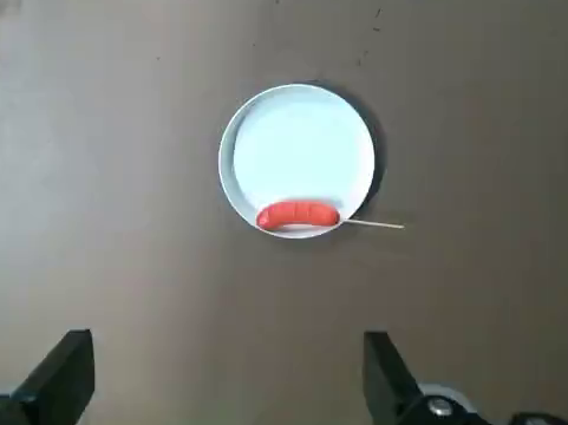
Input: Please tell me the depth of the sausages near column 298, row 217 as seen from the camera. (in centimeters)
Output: about 54.0 centimetres
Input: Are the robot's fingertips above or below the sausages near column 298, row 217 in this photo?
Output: below
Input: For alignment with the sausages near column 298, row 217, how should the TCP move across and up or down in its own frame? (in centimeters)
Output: right: 5.6 centimetres, down: 4.0 centimetres
